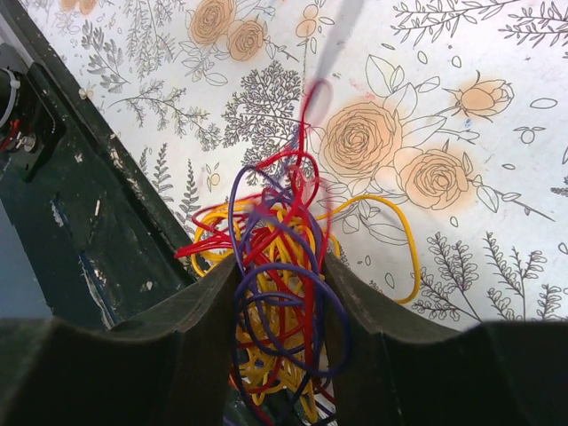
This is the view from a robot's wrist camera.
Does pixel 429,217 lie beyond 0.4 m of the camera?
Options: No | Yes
No

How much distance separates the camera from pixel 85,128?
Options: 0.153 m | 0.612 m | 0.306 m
0.306 m

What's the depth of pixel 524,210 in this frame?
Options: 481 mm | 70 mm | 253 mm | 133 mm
133 mm

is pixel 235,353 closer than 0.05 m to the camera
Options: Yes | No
No

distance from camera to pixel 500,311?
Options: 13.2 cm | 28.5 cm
13.2 cm

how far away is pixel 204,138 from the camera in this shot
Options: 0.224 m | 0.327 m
0.224 m

